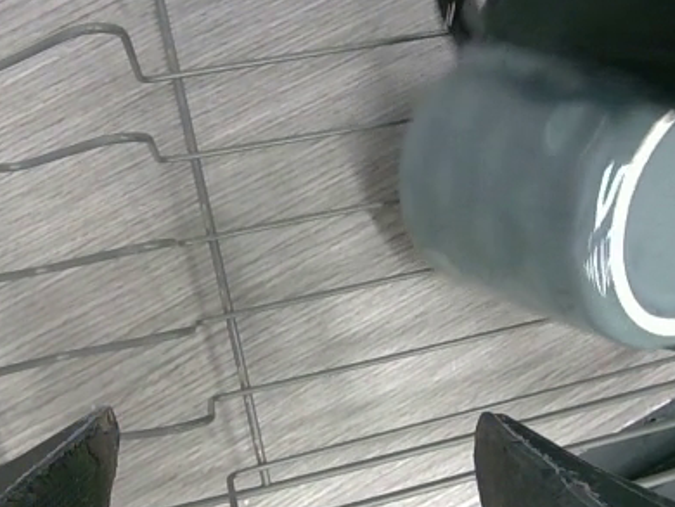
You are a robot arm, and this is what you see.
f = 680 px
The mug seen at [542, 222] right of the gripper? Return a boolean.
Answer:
true
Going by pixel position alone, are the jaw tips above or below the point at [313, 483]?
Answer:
above
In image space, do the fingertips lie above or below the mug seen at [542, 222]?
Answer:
below
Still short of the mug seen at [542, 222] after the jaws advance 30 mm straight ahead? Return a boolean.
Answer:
true
